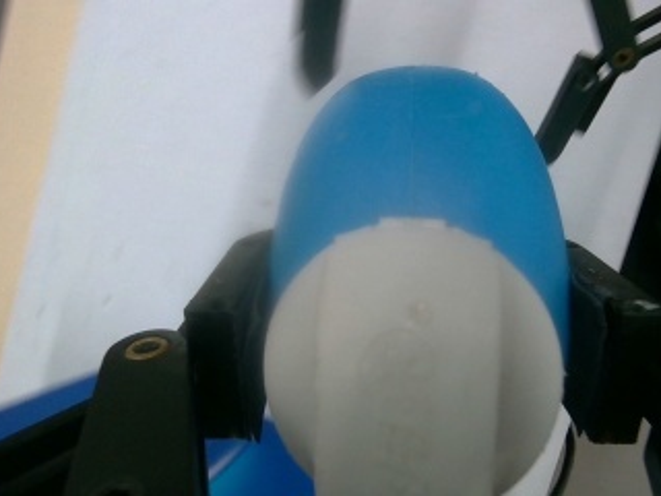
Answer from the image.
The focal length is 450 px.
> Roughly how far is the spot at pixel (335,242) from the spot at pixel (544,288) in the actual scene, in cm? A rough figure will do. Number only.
4
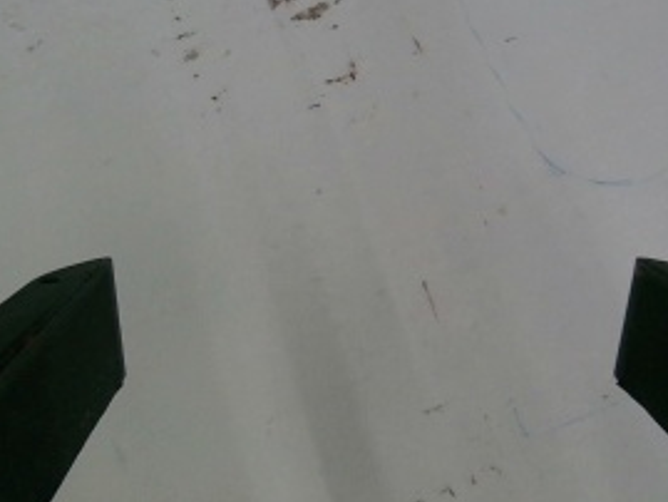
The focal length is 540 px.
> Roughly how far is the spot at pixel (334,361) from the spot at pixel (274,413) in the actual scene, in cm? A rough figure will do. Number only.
3
